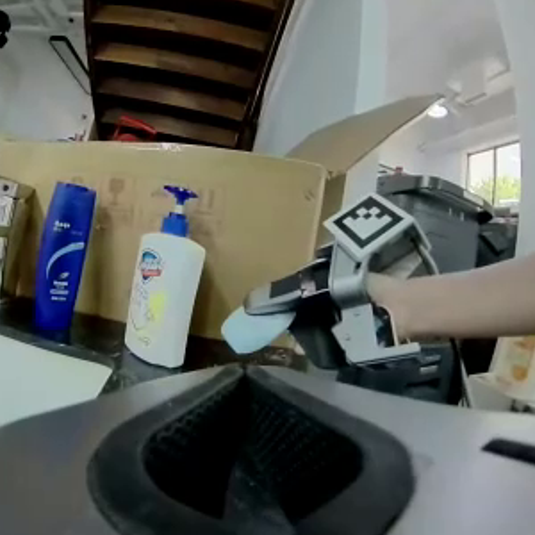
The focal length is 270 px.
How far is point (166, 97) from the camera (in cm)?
200.1
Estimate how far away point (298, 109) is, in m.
1.23
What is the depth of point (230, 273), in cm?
38.1
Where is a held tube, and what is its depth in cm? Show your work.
Location: (254, 327)
Edge pixels: (221, 328), (282, 335)
Span in the image = √((282 − 221)² + (335 − 328)²) = 61 px
True span ≈ 6.9 cm
Distance = focal length × true span ÷ span in the image = 270 × 6.9 ÷ 61 = 30.5 cm
